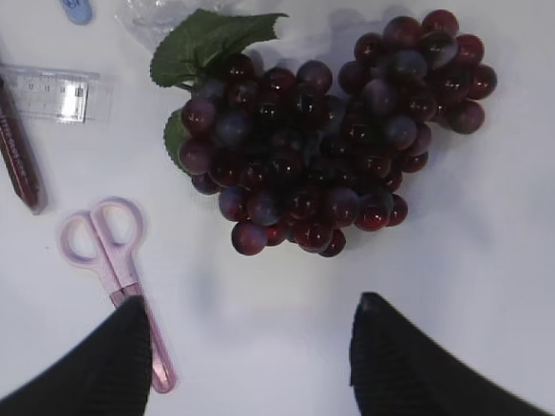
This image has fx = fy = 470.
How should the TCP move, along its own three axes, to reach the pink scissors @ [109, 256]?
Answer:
left by 82 mm / down by 71 mm / forward by 151 mm
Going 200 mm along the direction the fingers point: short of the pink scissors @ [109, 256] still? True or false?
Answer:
false
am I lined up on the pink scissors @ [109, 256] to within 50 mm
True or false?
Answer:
false
